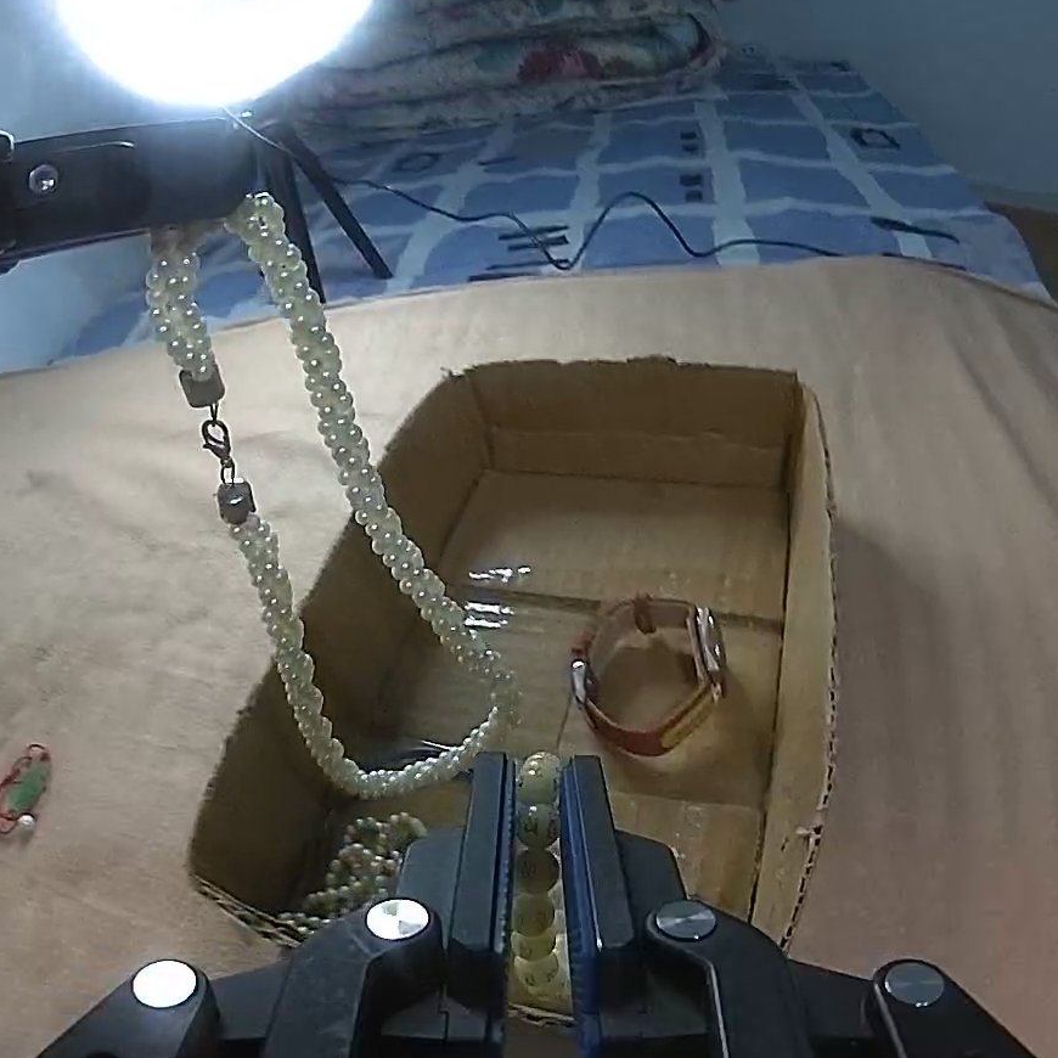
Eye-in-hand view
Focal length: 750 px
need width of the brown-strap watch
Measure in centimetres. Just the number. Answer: 6
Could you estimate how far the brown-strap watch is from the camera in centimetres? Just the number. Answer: 29
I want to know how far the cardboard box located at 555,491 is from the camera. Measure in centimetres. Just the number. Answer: 36
